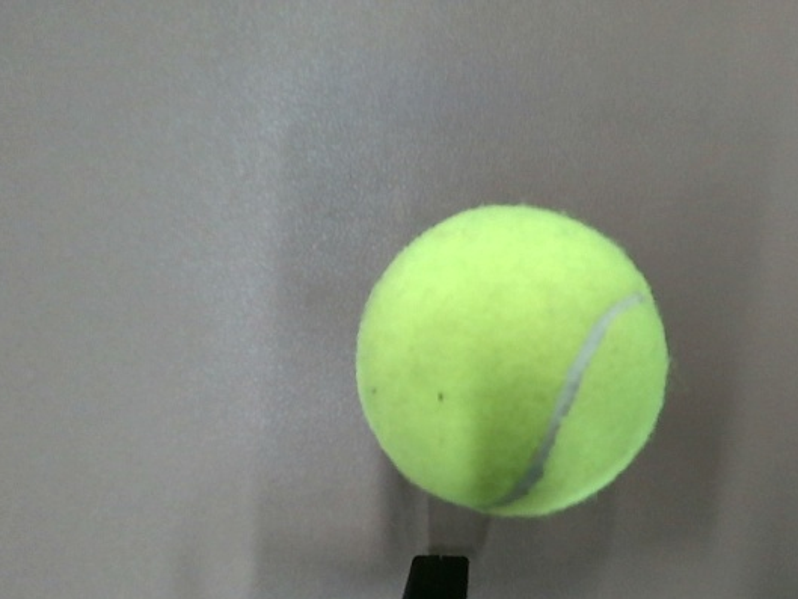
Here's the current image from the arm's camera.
Input: Does the yellow-green tennis ball measure less than 5 inches from side to side?
Output: yes
